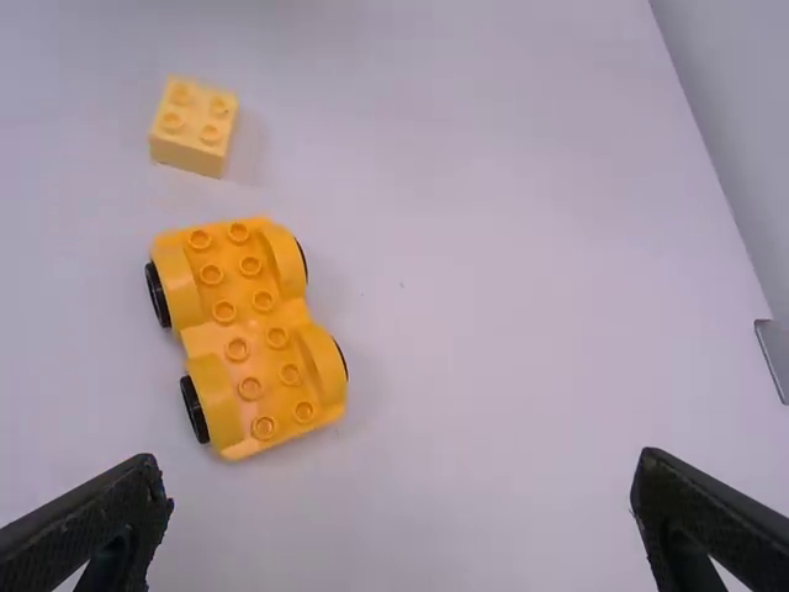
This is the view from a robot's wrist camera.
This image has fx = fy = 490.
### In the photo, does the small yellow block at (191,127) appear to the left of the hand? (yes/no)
Yes.

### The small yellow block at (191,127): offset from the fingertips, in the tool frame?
Left: 93 mm, then up: 49 mm, then forward: 157 mm.

